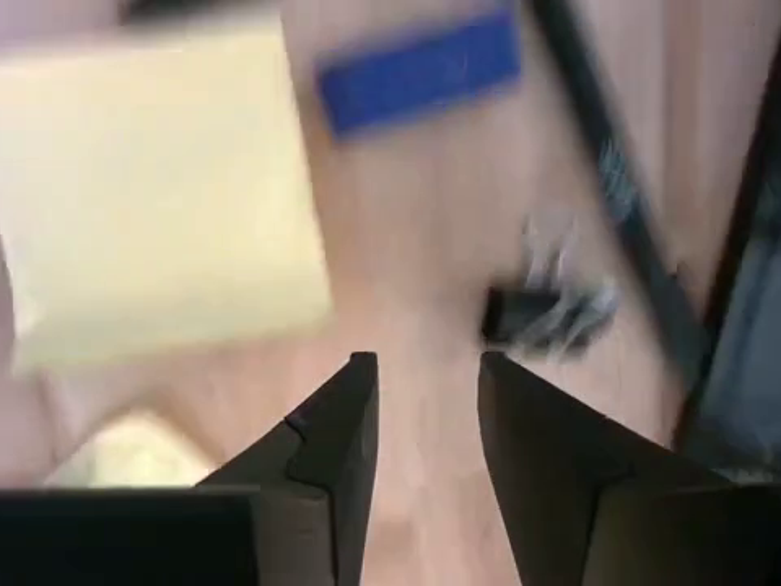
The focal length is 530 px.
Trimming the image from the top edge downward, which of the blue eraser at 415,74 or the binder clip at 545,318 stays visible longer?
A) the binder clip
B) the blue eraser

A)

Suppose the binder clip at 545,318 is centered in the frame; which way should the camera turn to center the blue eraser at 415,74 instead, left or right?
A) left
B) right

A)

In image pixels, stepping by dx = x of the binder clip at 545,318 minus x of the blue eraser at 415,74 moves you which way, left or right?
A) right
B) left

A)

